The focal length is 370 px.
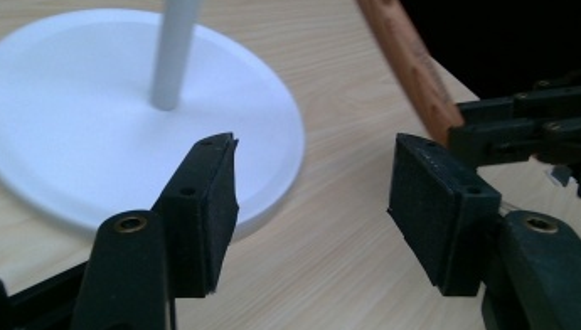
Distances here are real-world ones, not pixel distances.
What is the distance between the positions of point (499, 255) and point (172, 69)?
0.675ft

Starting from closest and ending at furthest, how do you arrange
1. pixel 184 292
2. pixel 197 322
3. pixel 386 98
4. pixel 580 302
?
1. pixel 580 302
2. pixel 184 292
3. pixel 197 322
4. pixel 386 98

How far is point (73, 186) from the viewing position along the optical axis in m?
0.190

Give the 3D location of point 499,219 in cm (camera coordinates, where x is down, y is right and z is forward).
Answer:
(1.1, 4.4, 7.6)

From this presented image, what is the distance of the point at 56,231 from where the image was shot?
0.606 ft

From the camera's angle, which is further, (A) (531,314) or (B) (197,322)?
(B) (197,322)

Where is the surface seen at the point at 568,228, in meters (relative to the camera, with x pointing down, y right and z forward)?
(0.012, 0.053, 0.069)

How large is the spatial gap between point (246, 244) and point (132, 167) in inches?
3.18

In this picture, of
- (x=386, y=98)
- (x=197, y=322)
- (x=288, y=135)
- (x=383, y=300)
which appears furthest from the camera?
(x=386, y=98)

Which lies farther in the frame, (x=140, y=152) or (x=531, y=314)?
(x=140, y=152)

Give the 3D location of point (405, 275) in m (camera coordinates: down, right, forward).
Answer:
(0.076, 0.079, 0.252)

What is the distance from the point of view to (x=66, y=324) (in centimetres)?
6.5

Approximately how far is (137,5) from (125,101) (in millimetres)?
137

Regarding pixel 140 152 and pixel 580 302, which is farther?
pixel 140 152

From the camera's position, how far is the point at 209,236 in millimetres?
79

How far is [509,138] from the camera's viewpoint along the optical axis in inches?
7.41

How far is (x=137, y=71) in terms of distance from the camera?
0.260 meters

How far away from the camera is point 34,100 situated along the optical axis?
0.701 feet

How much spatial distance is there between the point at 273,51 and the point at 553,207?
13.13 inches

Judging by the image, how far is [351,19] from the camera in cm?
48.0

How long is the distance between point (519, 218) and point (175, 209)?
69 mm

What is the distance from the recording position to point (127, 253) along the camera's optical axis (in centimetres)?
6.4

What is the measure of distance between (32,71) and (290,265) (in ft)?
0.654
